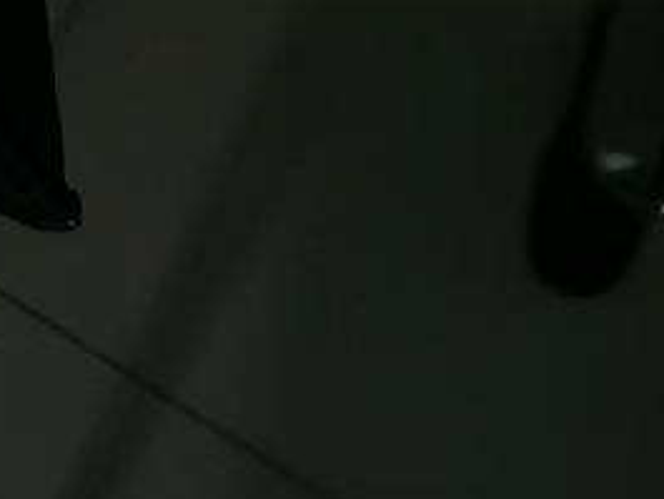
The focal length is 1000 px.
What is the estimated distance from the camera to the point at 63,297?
713 mm

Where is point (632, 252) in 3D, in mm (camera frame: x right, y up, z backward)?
(195, -3, -655)

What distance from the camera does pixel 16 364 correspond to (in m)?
0.717

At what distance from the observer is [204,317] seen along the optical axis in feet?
2.286

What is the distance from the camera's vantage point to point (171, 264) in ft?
2.301

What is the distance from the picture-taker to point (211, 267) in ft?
2.287

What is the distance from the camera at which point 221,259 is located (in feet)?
2.284

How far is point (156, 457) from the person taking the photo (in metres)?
0.698

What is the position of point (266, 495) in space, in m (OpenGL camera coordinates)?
(-0.046, -0.173, -0.686)

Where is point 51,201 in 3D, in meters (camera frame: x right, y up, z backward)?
(-0.030, 0.005, -0.107)

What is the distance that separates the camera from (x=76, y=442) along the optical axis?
2.319ft

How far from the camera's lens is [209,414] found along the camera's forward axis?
2.274ft
